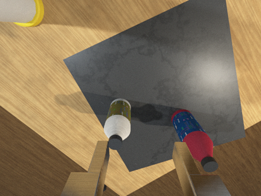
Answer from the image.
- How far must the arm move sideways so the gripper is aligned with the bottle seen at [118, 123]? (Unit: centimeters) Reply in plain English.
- The sideways correction needed to align the end effector with the bottle seen at [118, 123] is 4.1 centimeters to the left.
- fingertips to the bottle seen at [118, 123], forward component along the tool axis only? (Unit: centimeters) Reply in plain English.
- To be level with the bottle seen at [118, 123], the gripper must still advance 16.7 centimeters.
